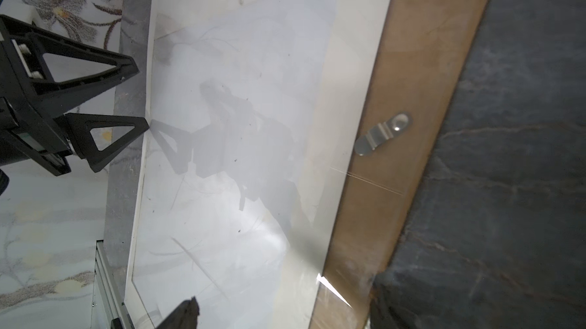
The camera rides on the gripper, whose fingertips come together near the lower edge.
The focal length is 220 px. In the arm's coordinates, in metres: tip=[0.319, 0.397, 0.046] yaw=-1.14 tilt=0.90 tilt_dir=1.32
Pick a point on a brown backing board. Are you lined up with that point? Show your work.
Brown backing board: pixel (430, 28)
Where the gripper would land if it went straight down: (316, 292)
Gap right in the picture ≈ 0.052 m
Gap up in the picture ≈ 0.105 m
Picture right, in the arm's axes = (cos(yaw), sin(yaw)) = (cos(-1.14), sin(-1.14)) = (0.418, -0.909)
Picture up, in the arm's axes = (-sin(yaw), cos(yaw)) = (0.909, 0.418)
Move = gap right × picture right + gap up × picture up = 0.052 × (0.418, -0.909) + 0.105 × (0.909, 0.418) = (0.117, -0.003) m
New position = tip + move = (0.319, 0.397) + (0.117, -0.003) = (0.436, 0.394) m
Distance to move = √(0.117² + (-0.003)²) = 0.117 m
Lined up (within 0.02 m)? 0.117 ≥ 0.02, so no
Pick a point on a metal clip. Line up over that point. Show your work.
Metal clip: pixel (387, 130)
Where the gripper would land if it went straight down: (316, 292)
Gap right in the picture ≈ 0.036 m
Gap up in the picture ≈ 0.073 m
Picture right, in the arm's axes = (cos(yaw), sin(yaw)) = (cos(-1.14), sin(-1.14)) = (0.418, -0.909)
Picture up, in the arm's axes = (-sin(yaw), cos(yaw)) = (0.909, 0.418)
Move = gap right × picture right + gap up × picture up = 0.036 × (0.418, -0.909) + 0.073 × (0.909, 0.418) = (0.081, -0.002) m
New position = tip + move = (0.319, 0.397) + (0.081, -0.002) = (0.400, 0.395) m
Distance to move = √(0.081² + (-0.002)²) = 0.081 m
Lined up to begin with (within 0.02 m)? 0.081 ≥ 0.02, so no
